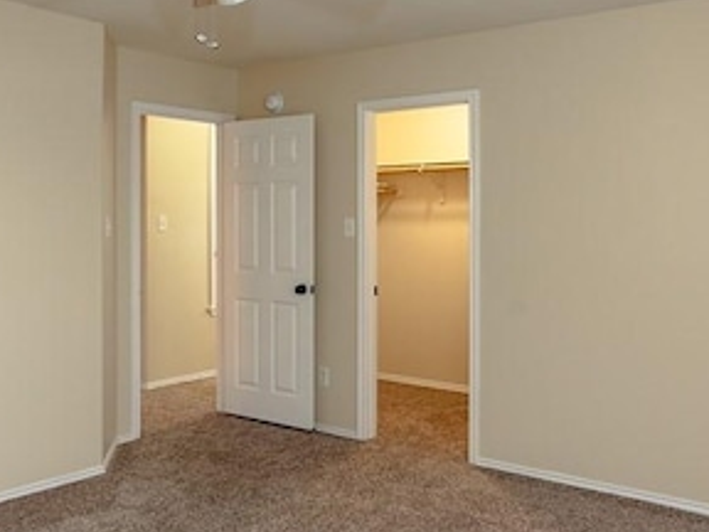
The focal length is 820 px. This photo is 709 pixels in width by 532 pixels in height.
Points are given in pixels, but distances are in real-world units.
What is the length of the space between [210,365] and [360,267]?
242cm

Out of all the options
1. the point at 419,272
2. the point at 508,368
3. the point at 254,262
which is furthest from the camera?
the point at 419,272

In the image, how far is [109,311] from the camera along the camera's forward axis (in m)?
4.64

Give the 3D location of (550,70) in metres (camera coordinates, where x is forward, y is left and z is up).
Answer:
(4.25, -1.02, 1.03)

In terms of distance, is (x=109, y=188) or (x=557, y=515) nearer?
(x=557, y=515)

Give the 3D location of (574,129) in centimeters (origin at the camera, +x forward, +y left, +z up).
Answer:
(420, -112, 71)

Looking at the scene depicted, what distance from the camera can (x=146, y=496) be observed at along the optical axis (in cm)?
403

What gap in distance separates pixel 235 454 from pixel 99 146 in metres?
1.88

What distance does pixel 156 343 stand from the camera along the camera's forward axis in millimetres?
6476

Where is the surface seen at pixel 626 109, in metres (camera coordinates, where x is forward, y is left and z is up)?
(4.04, -1.33, 0.77)

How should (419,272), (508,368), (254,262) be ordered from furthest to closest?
(419,272), (254,262), (508,368)

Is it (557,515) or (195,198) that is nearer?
(557,515)

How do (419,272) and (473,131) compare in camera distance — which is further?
(419,272)

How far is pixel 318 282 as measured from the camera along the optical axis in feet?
17.2

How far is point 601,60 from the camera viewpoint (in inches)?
161

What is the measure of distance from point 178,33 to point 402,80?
1327mm

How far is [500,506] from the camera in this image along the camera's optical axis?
4008 millimetres

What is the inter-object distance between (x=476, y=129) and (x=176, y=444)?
8.28 ft

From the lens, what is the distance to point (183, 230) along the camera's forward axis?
6.71m

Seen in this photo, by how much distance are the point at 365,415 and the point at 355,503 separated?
3.76 feet

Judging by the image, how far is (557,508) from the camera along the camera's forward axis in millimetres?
3983

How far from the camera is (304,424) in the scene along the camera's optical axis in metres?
5.26

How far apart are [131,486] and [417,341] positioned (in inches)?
122
